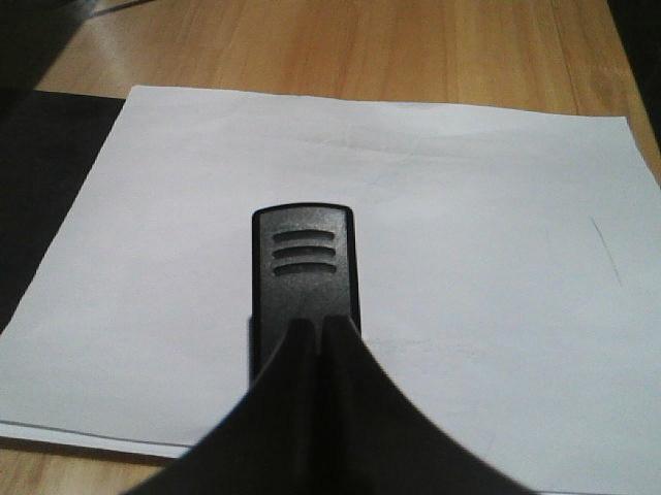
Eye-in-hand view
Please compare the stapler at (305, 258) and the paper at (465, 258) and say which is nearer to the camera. The stapler is in front.
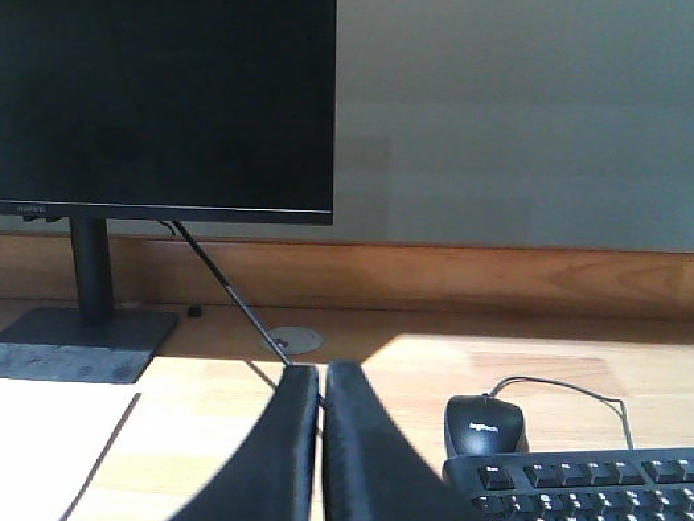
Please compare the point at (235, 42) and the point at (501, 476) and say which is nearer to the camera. The point at (501, 476) is in front.
